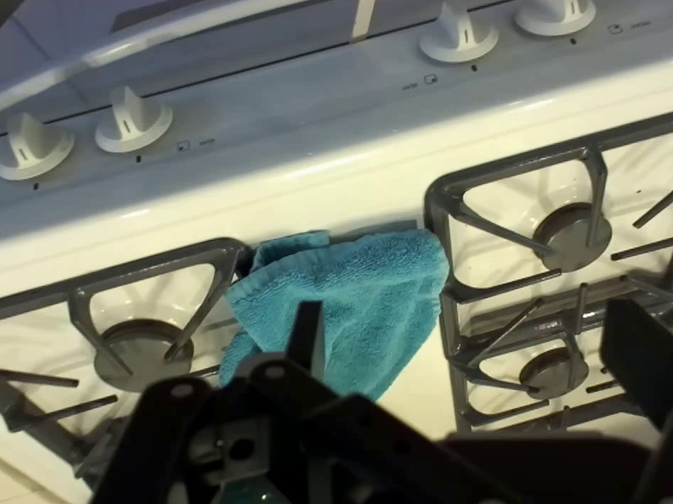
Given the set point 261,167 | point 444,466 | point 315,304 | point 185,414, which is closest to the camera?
point 444,466

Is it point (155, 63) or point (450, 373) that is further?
point (450, 373)

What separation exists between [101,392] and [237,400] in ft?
1.550

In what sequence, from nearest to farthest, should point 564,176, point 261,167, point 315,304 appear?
point 315,304
point 261,167
point 564,176

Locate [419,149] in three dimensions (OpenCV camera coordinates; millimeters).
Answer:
(59, -72, 363)

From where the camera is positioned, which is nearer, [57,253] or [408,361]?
[57,253]

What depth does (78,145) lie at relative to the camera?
40.8 cm

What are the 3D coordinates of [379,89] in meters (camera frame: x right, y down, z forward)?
(0.032, -0.119, 0.382)

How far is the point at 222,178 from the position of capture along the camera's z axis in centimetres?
35.8

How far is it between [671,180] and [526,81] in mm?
187

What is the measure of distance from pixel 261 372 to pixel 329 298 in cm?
30.8

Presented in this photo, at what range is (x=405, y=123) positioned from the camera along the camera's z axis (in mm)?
356

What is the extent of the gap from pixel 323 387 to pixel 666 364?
85 millimetres

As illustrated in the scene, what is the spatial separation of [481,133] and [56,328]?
38.9cm

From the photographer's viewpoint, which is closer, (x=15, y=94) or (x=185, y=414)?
(x=185, y=414)

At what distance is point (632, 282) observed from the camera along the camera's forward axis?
49.9 cm

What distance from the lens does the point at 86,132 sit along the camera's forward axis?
41.6 cm

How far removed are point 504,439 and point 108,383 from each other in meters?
0.467

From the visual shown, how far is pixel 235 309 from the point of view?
0.391m

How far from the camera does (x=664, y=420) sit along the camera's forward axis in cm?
12.3

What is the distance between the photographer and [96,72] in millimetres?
453

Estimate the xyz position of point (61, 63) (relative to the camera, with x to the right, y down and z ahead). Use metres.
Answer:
(-0.225, -0.155, 0.444)

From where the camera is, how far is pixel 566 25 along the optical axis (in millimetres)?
368
